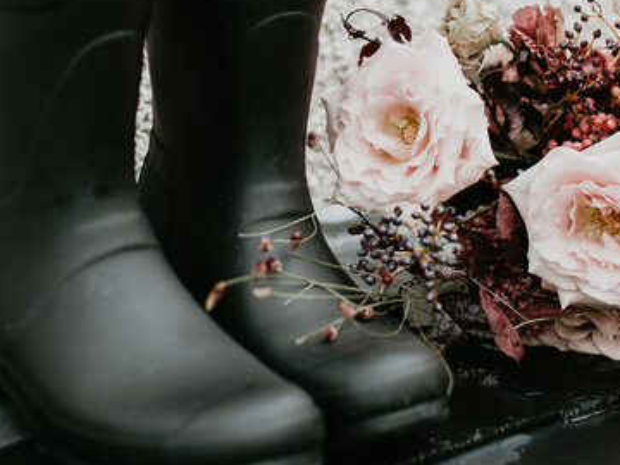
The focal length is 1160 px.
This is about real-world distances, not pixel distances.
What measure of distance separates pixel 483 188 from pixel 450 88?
171mm

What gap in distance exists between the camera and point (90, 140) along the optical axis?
886mm

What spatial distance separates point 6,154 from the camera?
0.89 meters

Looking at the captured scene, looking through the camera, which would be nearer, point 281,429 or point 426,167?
point 281,429

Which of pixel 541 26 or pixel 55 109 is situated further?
pixel 541 26

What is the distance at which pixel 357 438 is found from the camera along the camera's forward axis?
0.85 m

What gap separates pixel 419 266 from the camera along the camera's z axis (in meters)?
1.05

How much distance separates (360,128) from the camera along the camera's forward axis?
1029 millimetres

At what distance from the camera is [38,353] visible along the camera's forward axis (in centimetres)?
86

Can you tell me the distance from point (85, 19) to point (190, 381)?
0.88 feet

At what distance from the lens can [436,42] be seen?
3.33ft

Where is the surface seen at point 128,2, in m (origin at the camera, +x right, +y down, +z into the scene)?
(-0.13, -0.17, 0.86)

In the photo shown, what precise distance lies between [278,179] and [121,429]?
0.29 m

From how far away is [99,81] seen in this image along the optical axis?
0.87 m

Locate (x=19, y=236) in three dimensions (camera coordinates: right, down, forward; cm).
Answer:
(-22, 0, 90)

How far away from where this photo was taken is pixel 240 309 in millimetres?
950

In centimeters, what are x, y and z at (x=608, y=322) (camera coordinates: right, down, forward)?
(28, 8, 108)

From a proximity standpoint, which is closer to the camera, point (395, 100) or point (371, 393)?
point (371, 393)

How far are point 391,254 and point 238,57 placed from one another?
22 centimetres

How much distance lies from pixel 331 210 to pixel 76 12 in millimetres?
584

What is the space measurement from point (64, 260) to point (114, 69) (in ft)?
0.48
